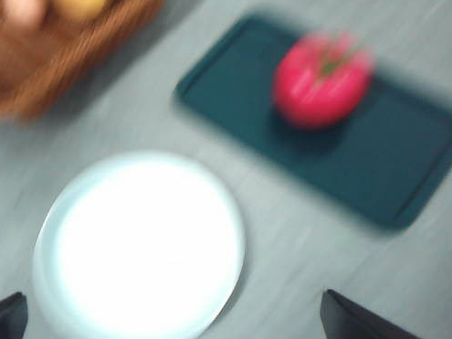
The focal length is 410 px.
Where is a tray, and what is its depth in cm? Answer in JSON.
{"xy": [396, 142], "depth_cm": 39.4}
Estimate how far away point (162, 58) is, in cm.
46.6
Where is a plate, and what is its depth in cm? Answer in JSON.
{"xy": [141, 253], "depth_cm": 38.1}
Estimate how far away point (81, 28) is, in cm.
48.5
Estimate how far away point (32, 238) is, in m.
0.402
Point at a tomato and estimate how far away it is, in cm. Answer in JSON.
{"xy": [320, 78], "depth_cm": 36.2}
